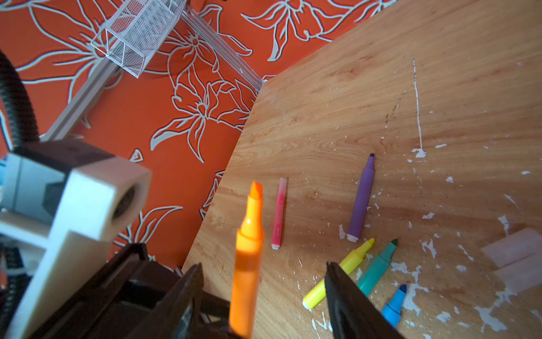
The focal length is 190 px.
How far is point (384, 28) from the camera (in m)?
0.405
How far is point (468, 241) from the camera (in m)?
0.180
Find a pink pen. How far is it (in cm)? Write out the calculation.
Position in the image: (279, 213)
Endpoints: (275, 249), (284, 178)
Size in pixels = sqrt((284 - 275)**2 + (249 - 178)**2) = 72 px
Actual size ~ 13.6 cm
Depth = focal length * actual size / size in pixels = 190 * 13.6 / 72 = 35.9 cm
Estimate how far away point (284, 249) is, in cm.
33.5
